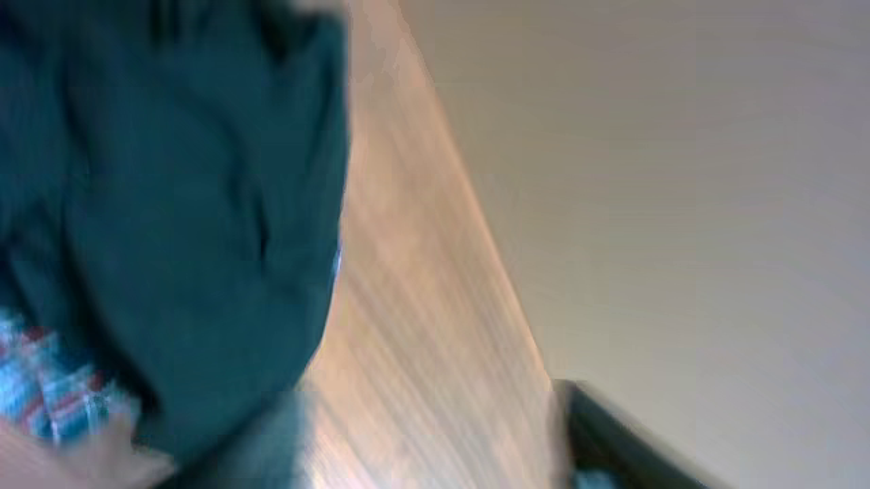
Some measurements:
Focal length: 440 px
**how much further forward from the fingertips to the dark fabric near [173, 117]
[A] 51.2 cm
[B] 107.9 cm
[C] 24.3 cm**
C

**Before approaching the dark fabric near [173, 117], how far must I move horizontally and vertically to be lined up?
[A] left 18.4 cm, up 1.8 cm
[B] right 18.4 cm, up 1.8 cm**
A

